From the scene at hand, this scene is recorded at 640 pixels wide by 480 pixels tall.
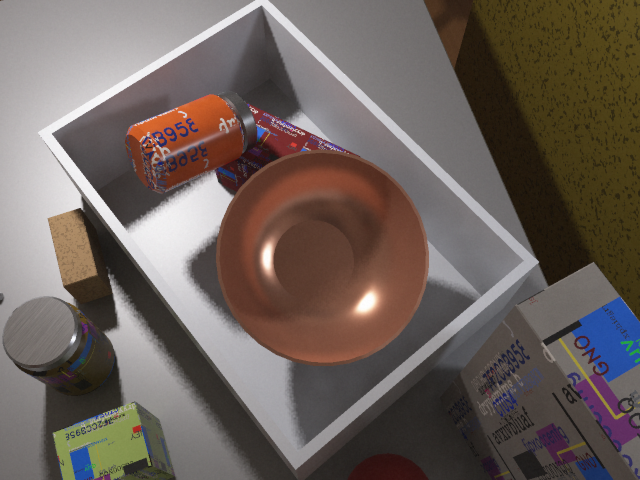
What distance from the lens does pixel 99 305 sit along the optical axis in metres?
0.668

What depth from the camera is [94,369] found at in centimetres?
59.7

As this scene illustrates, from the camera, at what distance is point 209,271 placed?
2.230 ft

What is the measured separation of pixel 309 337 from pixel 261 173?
15.2 cm

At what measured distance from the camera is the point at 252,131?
24.23 inches

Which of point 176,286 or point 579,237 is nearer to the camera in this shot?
point 176,286

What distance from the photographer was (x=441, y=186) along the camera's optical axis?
596 millimetres

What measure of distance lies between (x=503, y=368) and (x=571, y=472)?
7.5cm

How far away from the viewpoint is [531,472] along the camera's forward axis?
1.595 ft

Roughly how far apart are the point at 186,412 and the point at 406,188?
0.301m

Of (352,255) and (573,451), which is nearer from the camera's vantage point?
(573,451)

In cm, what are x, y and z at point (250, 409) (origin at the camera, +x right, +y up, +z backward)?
(-5.3, -12.9, -50.7)

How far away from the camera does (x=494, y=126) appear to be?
3.685 feet

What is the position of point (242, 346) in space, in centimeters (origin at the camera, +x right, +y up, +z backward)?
(-7.5, -10.3, -64.7)

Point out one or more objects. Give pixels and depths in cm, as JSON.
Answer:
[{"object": "box", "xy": [114, 447], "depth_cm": 52.5}]

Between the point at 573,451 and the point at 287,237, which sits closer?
the point at 573,451

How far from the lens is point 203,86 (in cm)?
70.8
